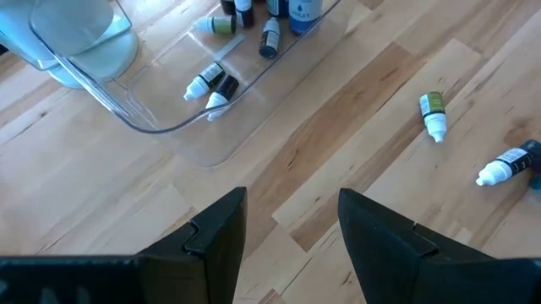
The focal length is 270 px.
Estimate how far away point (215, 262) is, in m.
0.064
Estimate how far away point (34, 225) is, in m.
0.253
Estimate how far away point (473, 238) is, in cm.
23.6
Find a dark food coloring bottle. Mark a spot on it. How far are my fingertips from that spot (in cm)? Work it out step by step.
Where the fingertips would meet: at (297, 202), depth ≈ 11.0 cm
Dark food coloring bottle: at (271, 29), depth ≈ 30.0 cm
Ahead = object depth - fingertip depth = 30.0 - 11.0 = 19.0 cm
Right of the fingertips ≈ -1.1 cm
Down from the fingertips ≈ -15.6 cm
Straight-line distance = sqrt(ahead^2 + right^2 + down^2) = sqrt(19.0^2 + (-1.1)^2 + (-15.6)^2) = 24.6 cm
